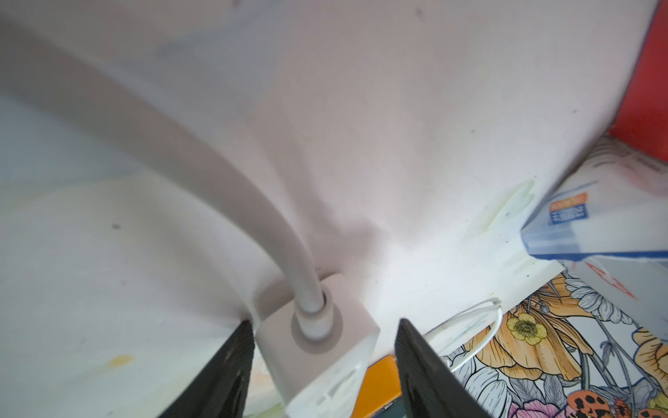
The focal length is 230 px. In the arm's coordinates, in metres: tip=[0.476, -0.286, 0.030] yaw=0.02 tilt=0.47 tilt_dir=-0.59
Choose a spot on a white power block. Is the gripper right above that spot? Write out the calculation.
White power block: at (316, 372)
Going straight down, the gripper lands at: (327, 334)
Gap right in the picture ≈ -0.009 m
Gap up in the picture ≈ 0.017 m (measured in the arm's xy plane; from this camera angle, the point appears below the landing spot)
Picture right, in the arm's axes = (cos(yaw), sin(yaw)) = (cos(0.02), sin(0.02)) = (1.000, 0.020)
Picture up, in the arm's axes = (-sin(yaw), cos(yaw)) = (-0.020, 1.000)
Move = gap right × picture right + gap up × picture up = -0.009 × (1.000, 0.020) + 0.017 × (-0.020, 1.000) = (-0.009, 0.017) m
New position = tip + move = (0.476, -0.286) + (-0.009, 0.017) = (0.467, -0.269) m
Distance to move = √((-0.009)² + 0.017²) = 0.019 m
Lined up (within 0.02 m)? 0.019 < 0.02, so yes
